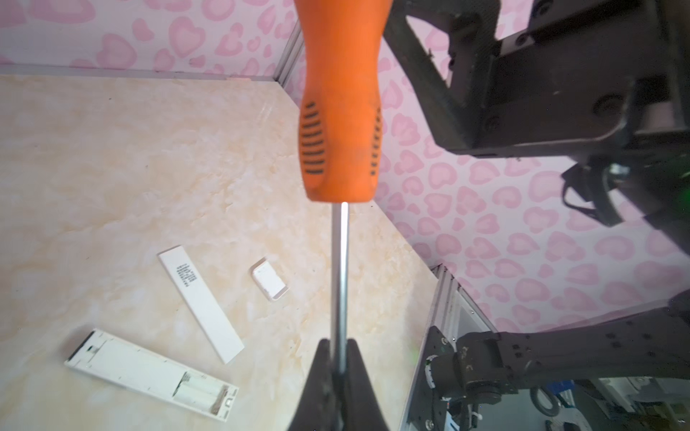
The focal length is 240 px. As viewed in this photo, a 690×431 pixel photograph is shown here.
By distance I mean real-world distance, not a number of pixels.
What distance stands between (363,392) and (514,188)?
66.9cm

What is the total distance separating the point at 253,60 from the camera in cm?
63.3

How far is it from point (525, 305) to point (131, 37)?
1.033 metres

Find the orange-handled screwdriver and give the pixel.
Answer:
[341, 101]

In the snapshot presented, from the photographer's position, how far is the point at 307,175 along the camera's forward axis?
0.229 feet

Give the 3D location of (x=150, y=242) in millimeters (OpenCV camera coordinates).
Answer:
(-236, 33, 308)

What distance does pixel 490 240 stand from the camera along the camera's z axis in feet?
2.103

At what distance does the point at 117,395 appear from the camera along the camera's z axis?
0.226 m

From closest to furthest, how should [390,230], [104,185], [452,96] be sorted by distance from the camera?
[452,96]
[104,185]
[390,230]

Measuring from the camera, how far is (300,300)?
0.391 m

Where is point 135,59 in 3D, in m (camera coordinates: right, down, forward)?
(-0.365, -0.266, 0.440)

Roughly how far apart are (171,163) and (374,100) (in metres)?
0.418

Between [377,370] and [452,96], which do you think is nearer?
[452,96]

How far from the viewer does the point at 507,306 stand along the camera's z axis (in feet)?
2.225

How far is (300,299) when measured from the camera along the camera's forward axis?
0.391 m

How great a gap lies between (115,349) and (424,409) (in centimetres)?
44.7

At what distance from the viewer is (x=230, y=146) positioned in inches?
18.51

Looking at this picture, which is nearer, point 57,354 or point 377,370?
point 57,354
